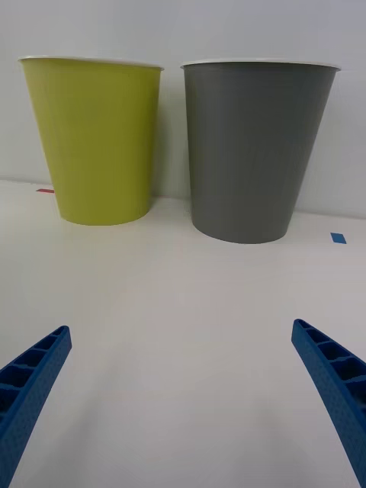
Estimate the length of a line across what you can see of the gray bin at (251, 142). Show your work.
Actual size: about 22.9 cm
Edges: (257, 243), (261, 61)
Size in pixels = sqrt((261 - 257)^2 + (243 - 61)^2) = 182 px
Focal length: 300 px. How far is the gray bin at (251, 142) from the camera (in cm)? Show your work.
Depth = focal length * actual size / size in pixels = 300 * 22.9 / 182 = 37.7 cm
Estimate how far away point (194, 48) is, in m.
0.480
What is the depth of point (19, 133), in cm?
62.4
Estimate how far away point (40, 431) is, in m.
0.187
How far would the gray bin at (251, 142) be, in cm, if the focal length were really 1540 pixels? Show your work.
Depth = focal length * actual size / size in pixels = 1540 * 22.9 / 182 = 193.8 cm
